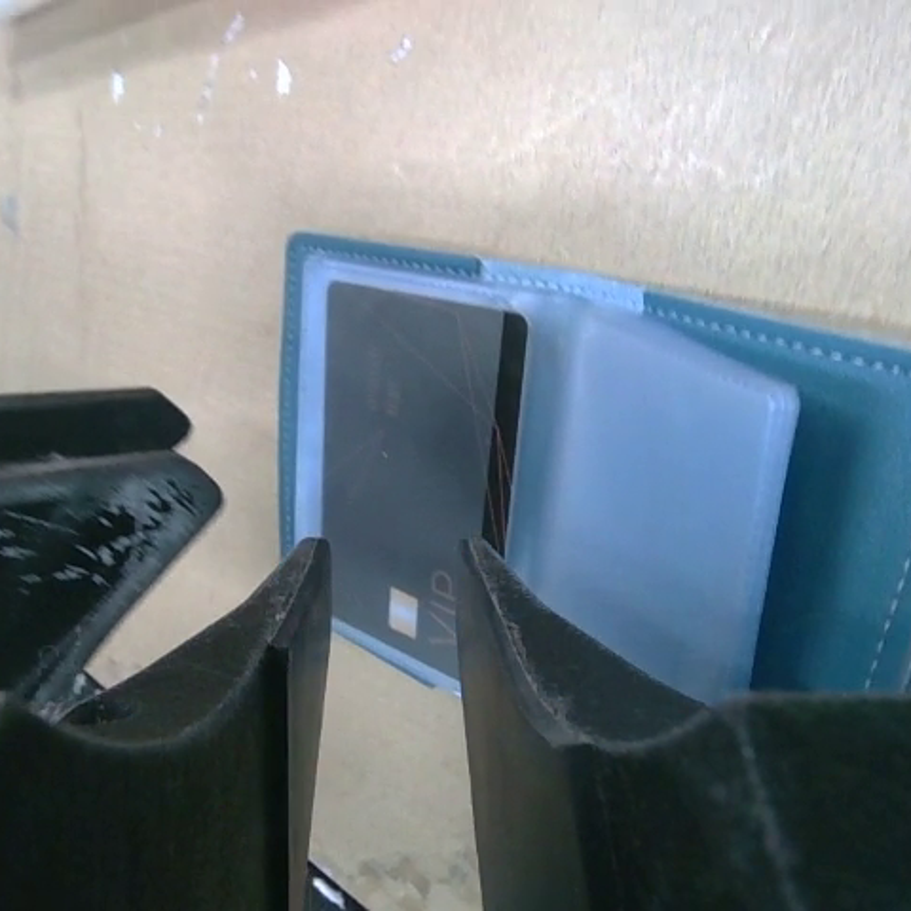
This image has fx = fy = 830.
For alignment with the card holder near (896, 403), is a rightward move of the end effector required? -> Yes.
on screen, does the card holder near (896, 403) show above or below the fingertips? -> Above.
